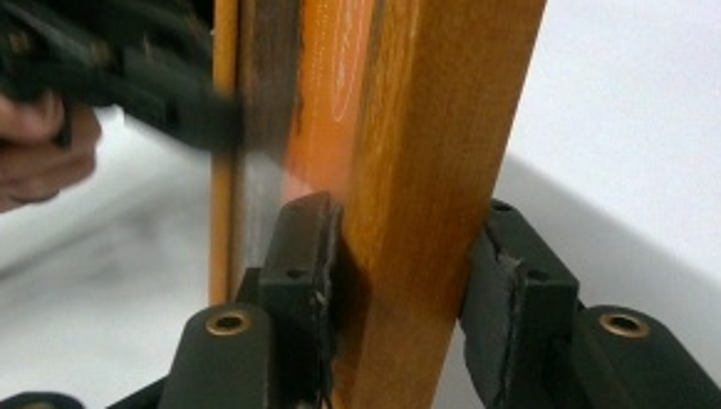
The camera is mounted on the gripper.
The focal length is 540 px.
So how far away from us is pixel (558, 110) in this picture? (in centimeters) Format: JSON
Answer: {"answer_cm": 27.8}
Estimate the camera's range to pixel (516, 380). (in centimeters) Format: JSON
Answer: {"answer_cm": 7.8}
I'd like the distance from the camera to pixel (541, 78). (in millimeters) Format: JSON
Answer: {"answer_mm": 302}
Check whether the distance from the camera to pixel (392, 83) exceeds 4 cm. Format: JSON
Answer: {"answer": true}
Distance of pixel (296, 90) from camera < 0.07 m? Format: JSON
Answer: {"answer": false}
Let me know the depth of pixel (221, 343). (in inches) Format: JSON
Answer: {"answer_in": 2.6}
